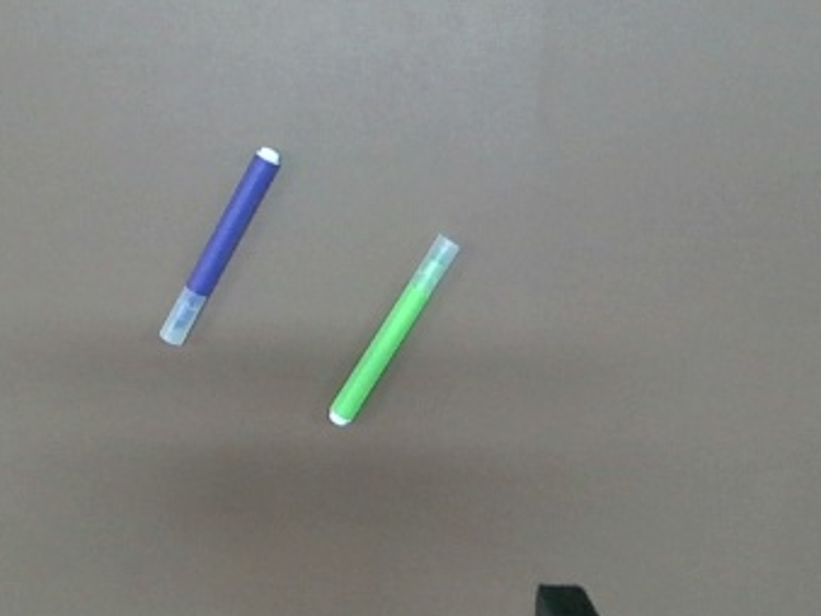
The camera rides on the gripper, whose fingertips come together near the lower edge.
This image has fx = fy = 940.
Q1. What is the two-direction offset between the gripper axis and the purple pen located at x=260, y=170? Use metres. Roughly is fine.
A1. left 0.03 metres; up 0.08 metres

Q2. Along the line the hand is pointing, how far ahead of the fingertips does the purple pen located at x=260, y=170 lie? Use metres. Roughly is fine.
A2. 0.41 metres

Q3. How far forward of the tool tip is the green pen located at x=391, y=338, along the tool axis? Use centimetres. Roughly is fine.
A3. 41 centimetres

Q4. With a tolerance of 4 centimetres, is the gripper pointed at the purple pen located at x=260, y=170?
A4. nope

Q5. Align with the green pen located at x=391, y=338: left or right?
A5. right

